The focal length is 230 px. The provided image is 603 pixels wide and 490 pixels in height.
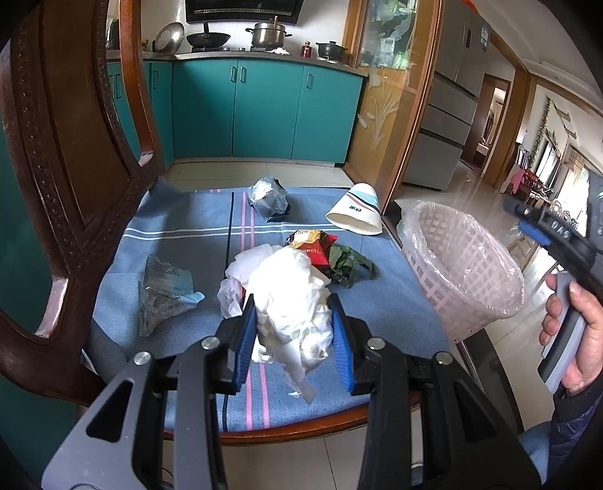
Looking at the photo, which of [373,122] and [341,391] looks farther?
[373,122]

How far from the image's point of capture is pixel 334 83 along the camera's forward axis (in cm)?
125.0

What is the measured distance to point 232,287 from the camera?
0.221m

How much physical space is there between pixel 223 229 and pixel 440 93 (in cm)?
179.0

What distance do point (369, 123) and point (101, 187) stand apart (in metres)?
1.519

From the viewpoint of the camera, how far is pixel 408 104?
918 millimetres

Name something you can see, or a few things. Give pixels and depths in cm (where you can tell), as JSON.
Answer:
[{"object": "grey foil wrapper", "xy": [270, 196], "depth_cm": 34.9}, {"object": "clear wrapper", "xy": [162, 294]}, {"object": "red snack wrapper", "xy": [315, 245], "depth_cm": 28.3}, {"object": "blue-clothed chair seat", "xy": [181, 234], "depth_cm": 32.3}, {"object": "tipped paper cup", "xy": [355, 215], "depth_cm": 35.0}, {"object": "crumpled white paper wad", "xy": [290, 294], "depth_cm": 10.2}]

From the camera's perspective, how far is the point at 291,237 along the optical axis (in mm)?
328

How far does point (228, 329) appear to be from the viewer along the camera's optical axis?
88mm

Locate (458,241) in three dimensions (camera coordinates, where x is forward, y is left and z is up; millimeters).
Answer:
(426, -379, 3)

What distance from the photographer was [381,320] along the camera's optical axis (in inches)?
9.79

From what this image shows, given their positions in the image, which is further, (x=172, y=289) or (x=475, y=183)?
(x=475, y=183)

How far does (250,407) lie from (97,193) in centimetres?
25.8

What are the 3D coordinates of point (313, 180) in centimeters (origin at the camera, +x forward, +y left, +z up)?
(148.0, -14.4, 40.9)

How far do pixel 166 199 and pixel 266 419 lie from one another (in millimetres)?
366

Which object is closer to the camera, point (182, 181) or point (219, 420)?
point (219, 420)

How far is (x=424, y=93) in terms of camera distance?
784 mm

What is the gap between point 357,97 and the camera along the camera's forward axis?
4.377ft
